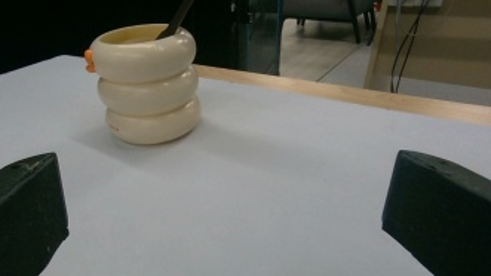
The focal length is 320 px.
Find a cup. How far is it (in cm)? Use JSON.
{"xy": [141, 64], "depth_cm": 27.8}
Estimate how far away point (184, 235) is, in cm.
22.5
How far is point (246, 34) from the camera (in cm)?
160.6
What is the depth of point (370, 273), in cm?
18.8
